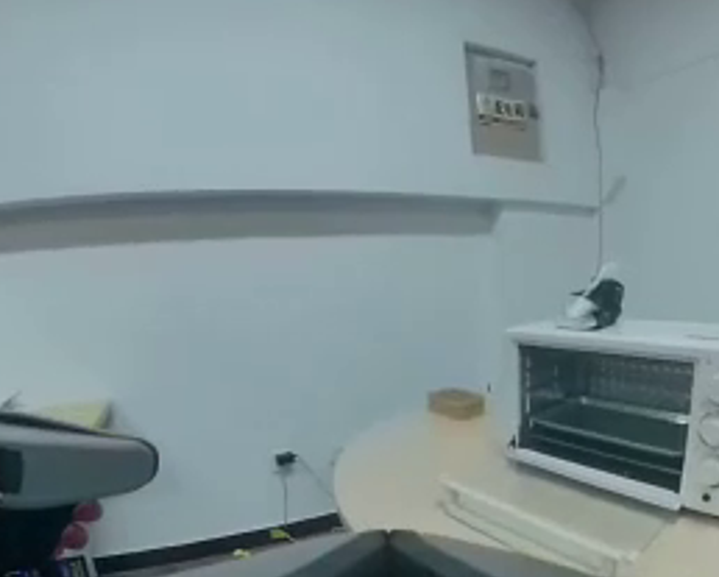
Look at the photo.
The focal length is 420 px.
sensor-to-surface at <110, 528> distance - 1.41 m
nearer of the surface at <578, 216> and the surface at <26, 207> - the surface at <26, 207>
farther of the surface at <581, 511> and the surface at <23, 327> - the surface at <23, 327>
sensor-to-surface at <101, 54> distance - 1.31 m
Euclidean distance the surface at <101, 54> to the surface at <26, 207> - 0.60 m
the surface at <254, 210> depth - 1.63 m
